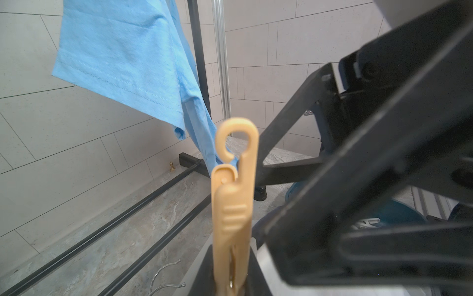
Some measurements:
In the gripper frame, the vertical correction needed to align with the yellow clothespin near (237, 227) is 35 mm up.
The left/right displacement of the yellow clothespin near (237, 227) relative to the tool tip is 3 mm to the right.
